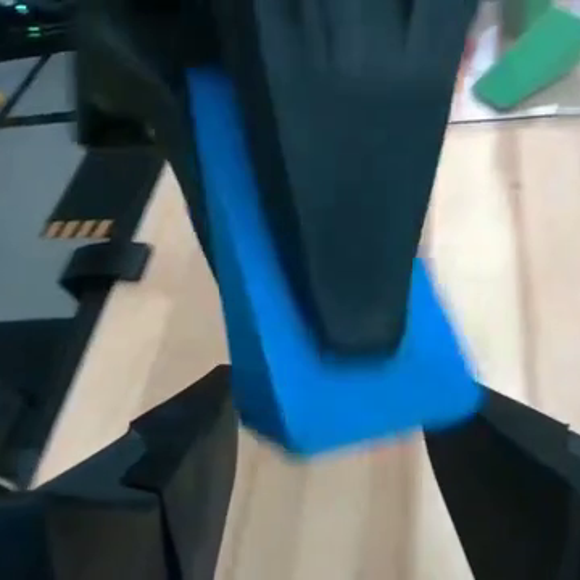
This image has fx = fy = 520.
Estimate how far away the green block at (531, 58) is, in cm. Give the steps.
Physical size ≈ 3.3 cm
Edges: (516, 43), (555, 82)
Apparent size = sqrt((555 - 516)^2 + (82 - 43)^2) = 55 px
Distance = focal length * physical size / apparent size = 520 * 3.3 / 55 = 31.2 cm
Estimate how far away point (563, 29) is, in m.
0.305
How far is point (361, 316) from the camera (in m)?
0.064
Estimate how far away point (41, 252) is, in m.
1.635
